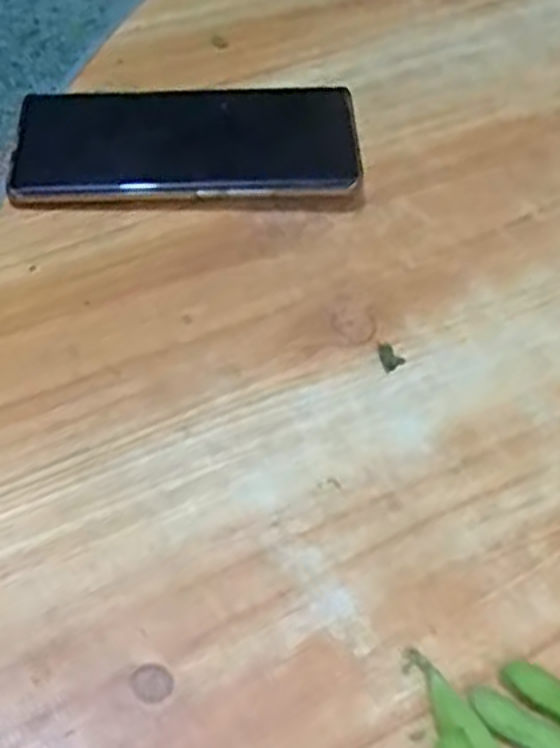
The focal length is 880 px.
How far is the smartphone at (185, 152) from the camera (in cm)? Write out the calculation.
Opposite edges: (13, 150), (359, 141)
Real size parallel to the image plane: about 16.6 cm
Size in pixels = sqrt((359 - 13)^2 + (150 - 141)^2) = 346 px
Depth = focal length * real size / size in pixels = 880 * 16.6 / 346 = 42.2 cm
